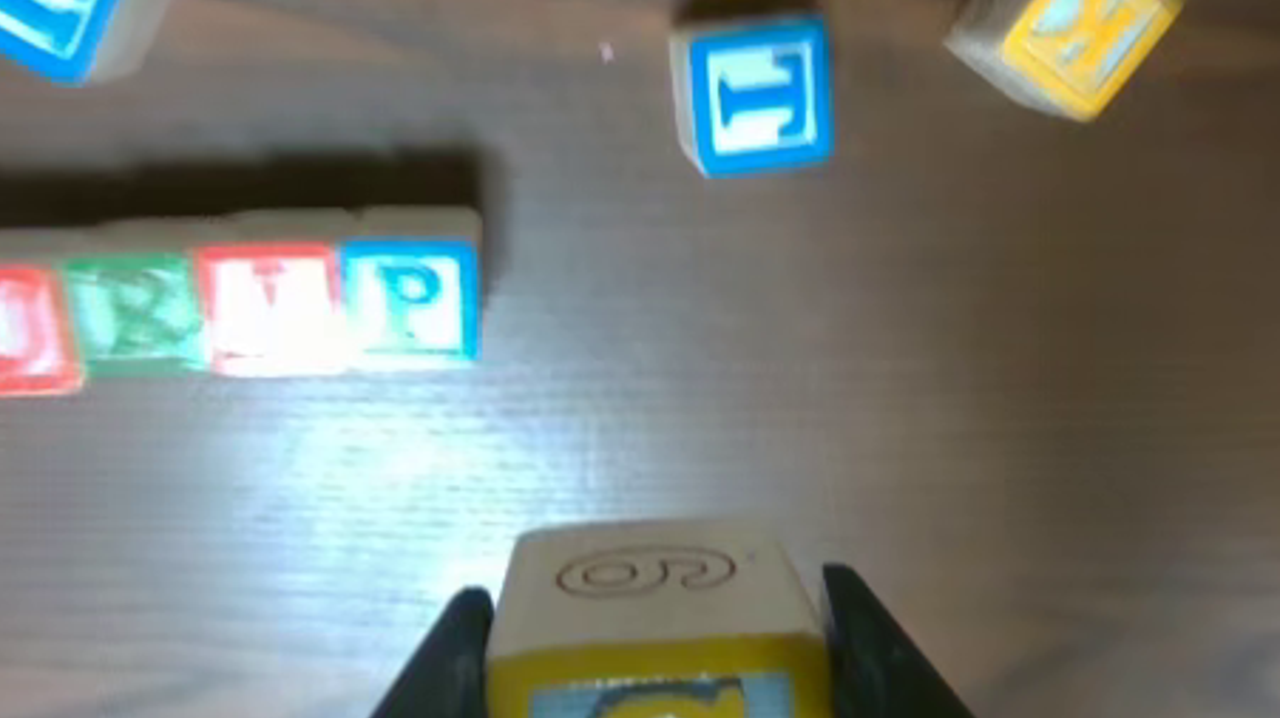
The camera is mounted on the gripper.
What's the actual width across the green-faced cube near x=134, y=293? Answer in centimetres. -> 2.8 cm
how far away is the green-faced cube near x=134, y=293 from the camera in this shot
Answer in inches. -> 8.0 in
